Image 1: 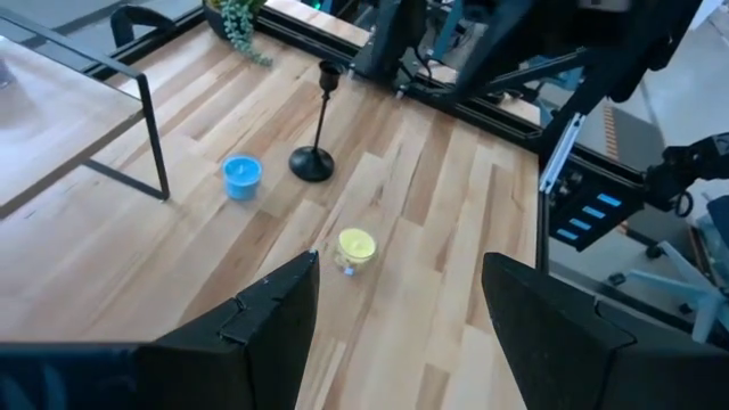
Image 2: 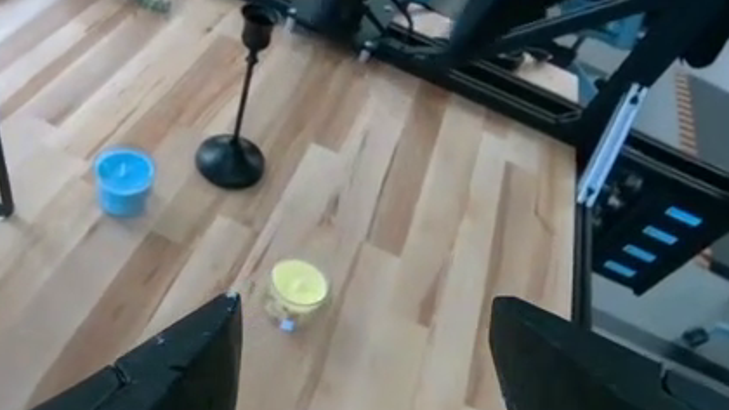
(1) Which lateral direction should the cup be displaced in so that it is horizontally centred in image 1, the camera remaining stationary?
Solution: right
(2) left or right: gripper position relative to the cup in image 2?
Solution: right
